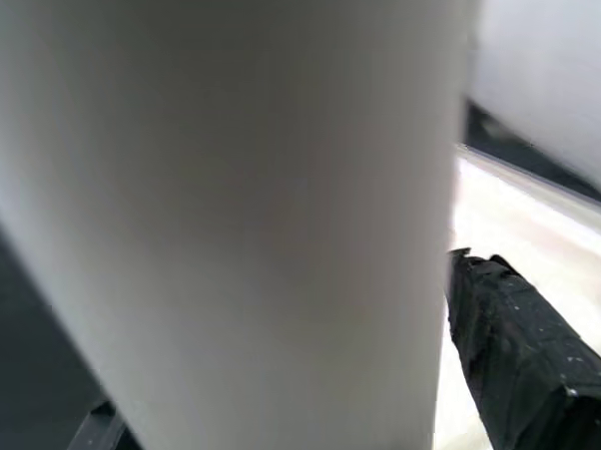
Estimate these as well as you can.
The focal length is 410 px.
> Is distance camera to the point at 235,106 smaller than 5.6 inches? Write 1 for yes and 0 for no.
1
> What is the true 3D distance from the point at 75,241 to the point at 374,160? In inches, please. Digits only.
2.6
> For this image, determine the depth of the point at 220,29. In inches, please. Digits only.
2.5
